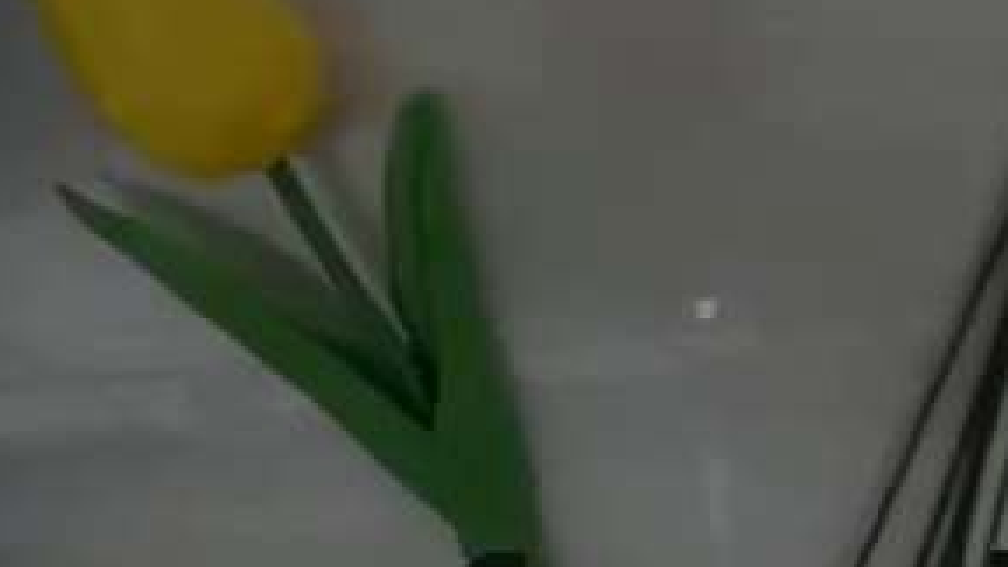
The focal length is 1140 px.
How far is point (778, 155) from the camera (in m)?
0.210
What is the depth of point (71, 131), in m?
0.204
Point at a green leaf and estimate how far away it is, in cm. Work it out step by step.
Location: (215, 288)
Endpoints: (117, 210), (443, 475)
Size in pixels = sqrt((443 - 117)^2 + (475 - 210)^2) = 420 px
Physical size: about 7.8 cm
Depth = focal length * physical size / size in pixels = 1140 * 7.8 / 420 = 21.2 cm
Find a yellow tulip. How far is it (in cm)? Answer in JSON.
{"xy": [190, 54], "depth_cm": 17.8}
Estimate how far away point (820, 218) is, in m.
0.214
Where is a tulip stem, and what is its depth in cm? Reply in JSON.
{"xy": [362, 313], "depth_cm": 21.7}
